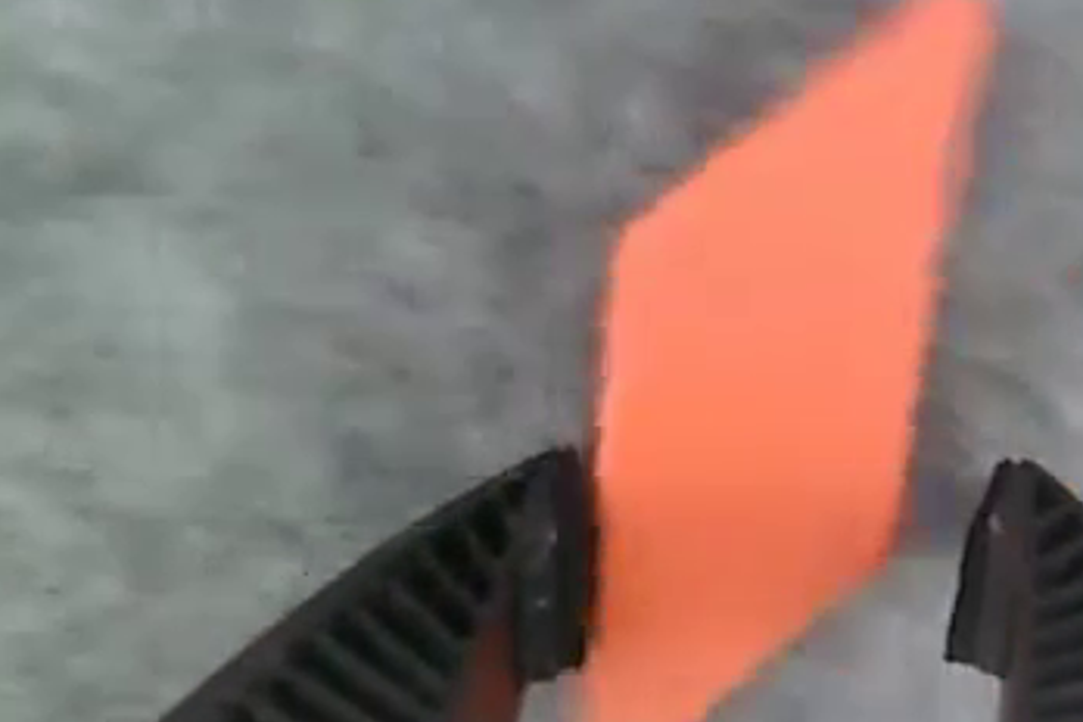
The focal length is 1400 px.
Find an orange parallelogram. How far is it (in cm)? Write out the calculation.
Position in the image: (773, 309)
Opposite edges: (602, 363), (913, 424)
Span in pixels = √((913 - 602)² + (424 - 363)²) = 317 px
Real span ≈ 2.5 cm
Distance from the camera = focal length × real span / span in pixels = 1400 × 2.5 / 317 = 11.0 cm
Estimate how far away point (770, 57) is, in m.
0.116
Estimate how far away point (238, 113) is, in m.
0.112
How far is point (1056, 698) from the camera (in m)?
0.095
